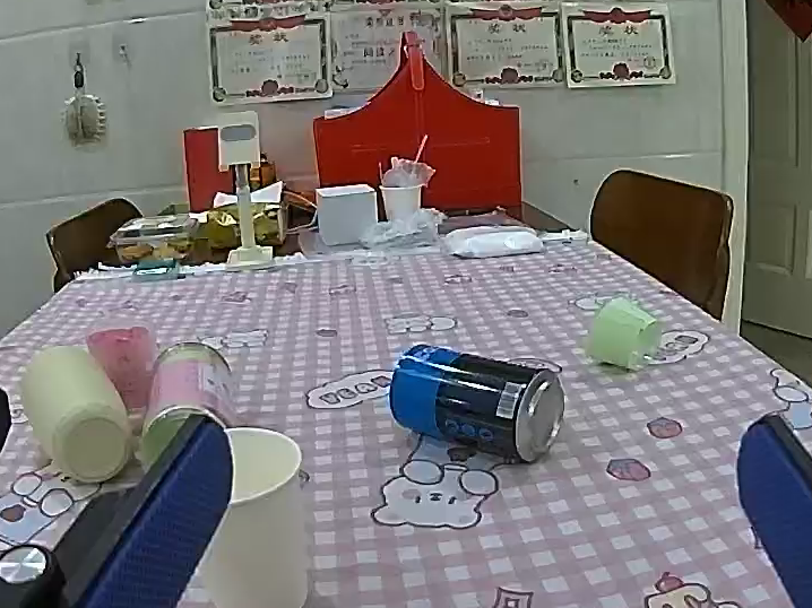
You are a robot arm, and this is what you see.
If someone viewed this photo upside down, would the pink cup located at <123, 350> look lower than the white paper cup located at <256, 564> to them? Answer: yes
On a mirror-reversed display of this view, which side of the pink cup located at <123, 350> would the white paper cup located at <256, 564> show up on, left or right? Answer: left
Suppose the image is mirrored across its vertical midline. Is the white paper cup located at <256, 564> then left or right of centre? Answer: right
